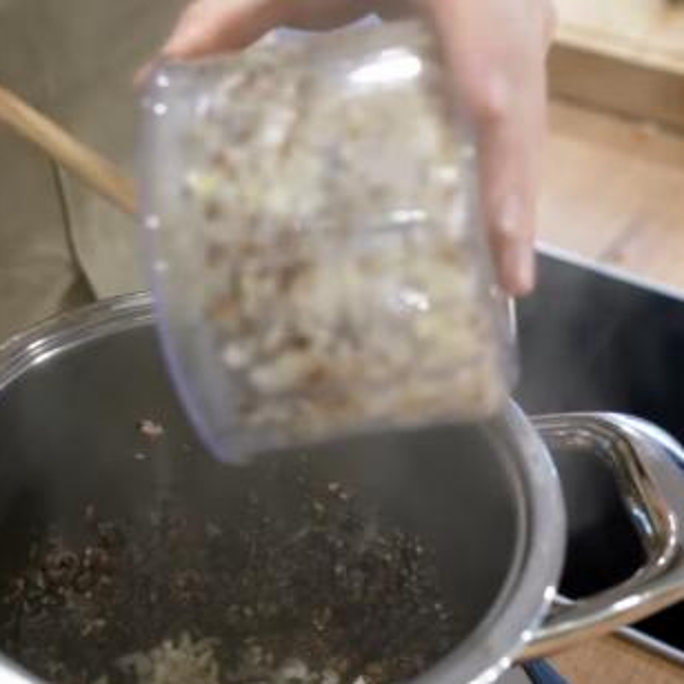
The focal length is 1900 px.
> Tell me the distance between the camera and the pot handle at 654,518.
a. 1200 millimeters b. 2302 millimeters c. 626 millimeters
c
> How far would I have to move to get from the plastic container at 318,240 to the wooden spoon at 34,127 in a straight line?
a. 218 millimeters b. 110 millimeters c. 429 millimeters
b
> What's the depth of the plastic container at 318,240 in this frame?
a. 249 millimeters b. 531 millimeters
b
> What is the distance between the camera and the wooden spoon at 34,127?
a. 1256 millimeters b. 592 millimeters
b
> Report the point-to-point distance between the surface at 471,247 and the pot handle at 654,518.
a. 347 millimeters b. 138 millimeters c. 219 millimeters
b
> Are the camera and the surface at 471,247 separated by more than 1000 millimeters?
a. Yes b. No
b
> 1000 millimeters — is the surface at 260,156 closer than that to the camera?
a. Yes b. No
a
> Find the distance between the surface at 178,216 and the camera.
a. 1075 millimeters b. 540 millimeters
b
